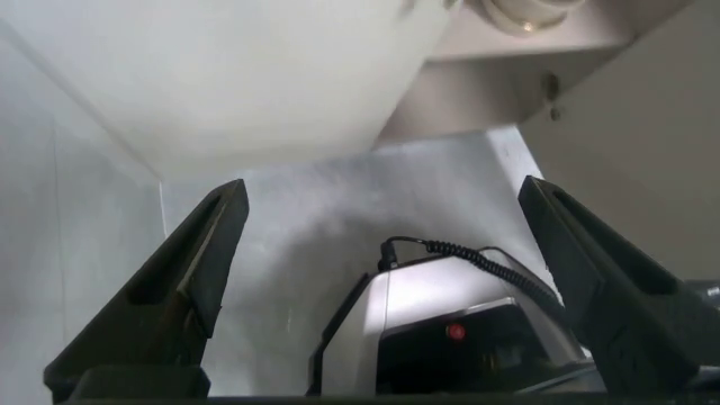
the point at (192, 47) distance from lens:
30.5 centimetres.
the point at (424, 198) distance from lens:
89.8 centimetres.
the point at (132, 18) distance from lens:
26.1 centimetres.
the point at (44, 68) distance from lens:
28.6 centimetres.
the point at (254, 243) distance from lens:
79.1 centimetres.
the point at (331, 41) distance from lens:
34.6 centimetres.
